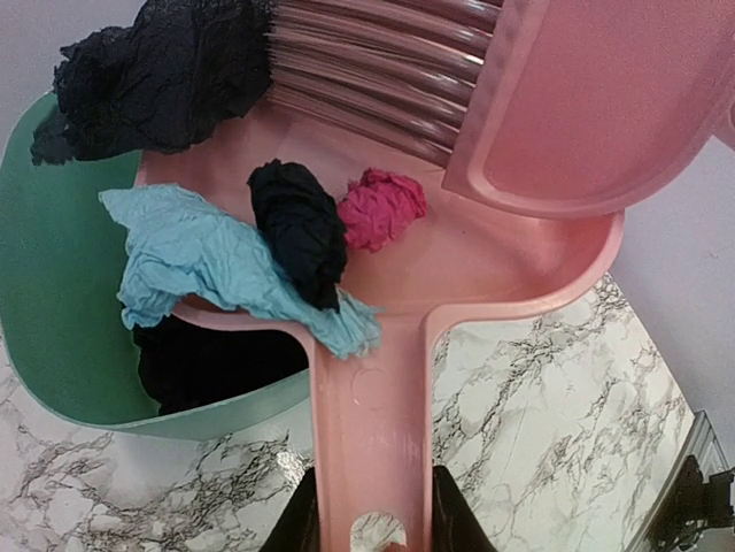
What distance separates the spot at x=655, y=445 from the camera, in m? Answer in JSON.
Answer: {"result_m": 0.481}
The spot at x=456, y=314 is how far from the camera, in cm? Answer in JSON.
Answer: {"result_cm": 8.0}
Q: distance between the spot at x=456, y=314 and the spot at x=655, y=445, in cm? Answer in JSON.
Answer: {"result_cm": 64.9}
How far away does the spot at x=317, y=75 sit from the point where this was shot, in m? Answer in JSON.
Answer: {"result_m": 0.095}
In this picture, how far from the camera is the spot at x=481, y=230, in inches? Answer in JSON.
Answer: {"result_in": 4.5}
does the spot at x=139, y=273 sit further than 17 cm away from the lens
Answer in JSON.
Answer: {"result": false}
